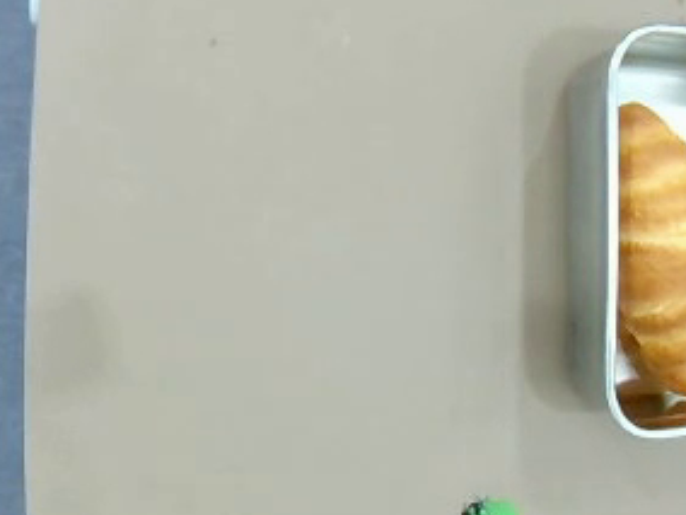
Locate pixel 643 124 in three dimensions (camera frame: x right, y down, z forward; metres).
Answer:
(0.143, -0.063, 0.397)

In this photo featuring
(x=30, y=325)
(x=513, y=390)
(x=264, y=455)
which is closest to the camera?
(x=30, y=325)

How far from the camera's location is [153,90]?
369mm

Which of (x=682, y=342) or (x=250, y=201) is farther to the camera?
(x=682, y=342)

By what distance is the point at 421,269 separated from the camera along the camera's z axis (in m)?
0.407

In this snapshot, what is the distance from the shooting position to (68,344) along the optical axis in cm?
36.8

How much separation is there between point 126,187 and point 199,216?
34mm

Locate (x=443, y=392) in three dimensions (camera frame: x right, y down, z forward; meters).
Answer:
(0.049, 0.064, 0.415)

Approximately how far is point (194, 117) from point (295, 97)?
0.046 meters

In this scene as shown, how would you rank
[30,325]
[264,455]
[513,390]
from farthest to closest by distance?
[513,390], [264,455], [30,325]

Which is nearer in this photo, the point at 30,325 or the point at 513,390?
the point at 30,325

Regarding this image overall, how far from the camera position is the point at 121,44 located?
1.196 ft

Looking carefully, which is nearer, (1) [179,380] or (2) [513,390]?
(1) [179,380]

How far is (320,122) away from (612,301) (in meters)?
0.156

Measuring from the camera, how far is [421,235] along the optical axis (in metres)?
0.406

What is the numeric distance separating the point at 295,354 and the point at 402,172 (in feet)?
0.315

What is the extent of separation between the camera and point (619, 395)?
0.436m

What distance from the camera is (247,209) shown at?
1.260 ft

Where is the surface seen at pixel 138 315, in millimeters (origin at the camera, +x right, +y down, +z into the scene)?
(-89, 25, 375)

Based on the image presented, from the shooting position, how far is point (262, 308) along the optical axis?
1.277 ft

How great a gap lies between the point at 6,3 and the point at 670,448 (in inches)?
43.61

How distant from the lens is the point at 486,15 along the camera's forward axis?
40.6 cm

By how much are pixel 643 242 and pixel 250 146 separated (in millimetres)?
185
